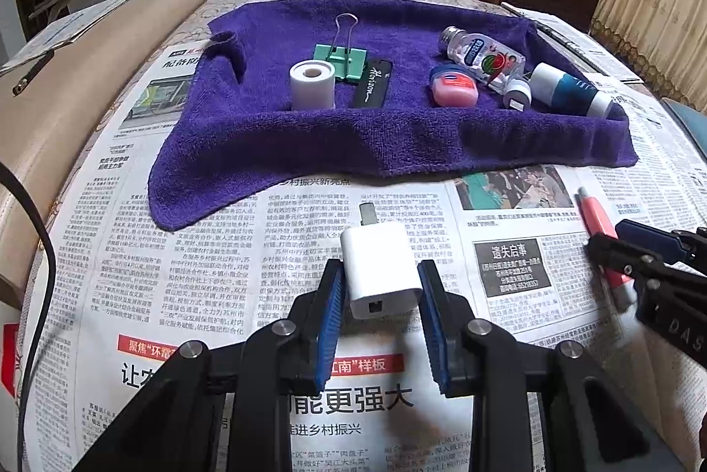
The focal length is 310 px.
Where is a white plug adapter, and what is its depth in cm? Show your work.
Position in the image: (380, 271)
Opposite edges: (343, 263), (413, 255)
Size in the image = √((413 − 343)² + (263 − 255)²) = 70 px
Physical size ≈ 2.5 cm
Depth = focal length × physical size / size in the image = 310 × 2.5 / 70 = 11.1 cm
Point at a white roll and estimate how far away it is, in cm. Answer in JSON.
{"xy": [312, 84], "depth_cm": 17.4}
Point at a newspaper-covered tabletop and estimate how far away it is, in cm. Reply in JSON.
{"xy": [194, 294], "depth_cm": 11.9}
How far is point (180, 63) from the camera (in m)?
0.242
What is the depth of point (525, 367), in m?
0.065
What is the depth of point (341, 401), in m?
0.101
